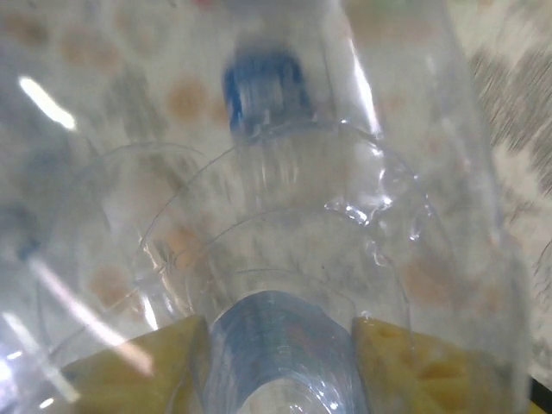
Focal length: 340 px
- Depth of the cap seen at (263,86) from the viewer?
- 23.3 cm
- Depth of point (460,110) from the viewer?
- 25.6 cm
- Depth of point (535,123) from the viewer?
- 24.4 cm
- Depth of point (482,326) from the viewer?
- 24.9 cm
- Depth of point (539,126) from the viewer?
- 24.3 cm
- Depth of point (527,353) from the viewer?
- 24.1 cm
